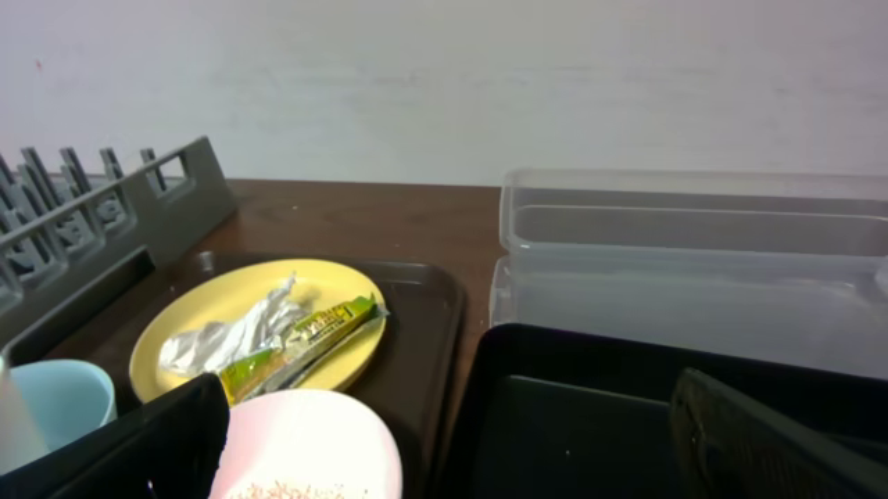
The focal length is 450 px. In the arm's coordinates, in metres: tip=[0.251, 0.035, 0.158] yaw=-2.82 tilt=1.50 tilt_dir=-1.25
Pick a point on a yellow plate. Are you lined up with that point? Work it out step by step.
Yellow plate: pixel (330, 283)
Spot straight below the gripper: below the picture
Gap right in the picture ≈ -0.107 m
Gap up in the picture ≈ 0.275 m
Picture right, in the arm's axes = (cos(yaw), sin(yaw)) = (cos(-2.82), sin(-2.82)) = (-0.949, -0.316)
Picture up, in the arm's axes = (-sin(yaw), cos(yaw)) = (0.316, -0.949)
Move = gap right * picture right + gap up * picture up = -0.107 * (-0.949, -0.316) + 0.275 * (0.316, -0.949) = (0.188, -0.227) m
Goal = tip + move = (0.251, 0.035) + (0.188, -0.227) = (0.439, -0.192) m
Distance to move = sqrt(0.188^2 + (-0.227)^2) = 0.295 m
Lined up (within 0.02 m)? 0.295 >= 0.02, so no
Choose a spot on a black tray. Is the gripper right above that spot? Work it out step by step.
Black tray: pixel (562, 435)
Spot straight below the gripper: below the picture
Gap right in the picture ≈ 0.066 m
Gap up in the picture ≈ 0.120 m
Picture right, in the arm's axes = (cos(yaw), sin(yaw)) = (cos(-2.82), sin(-2.82)) = (-0.949, -0.316)
Picture up, in the arm's axes = (-sin(yaw), cos(yaw)) = (0.316, -0.949)
Move = gap right * picture right + gap up * picture up = 0.066 * (-0.949, -0.316) + 0.120 * (0.316, -0.949) = (-0.025, -0.135) m
Goal = tip + move = (0.251, 0.035) + (-0.025, -0.135) = (0.226, -0.100) m
Distance to move = sqrt((-0.025)^2 + (-0.135)^2) = 0.137 m
Lined up (within 0.02 m)? 0.137 >= 0.02, so no
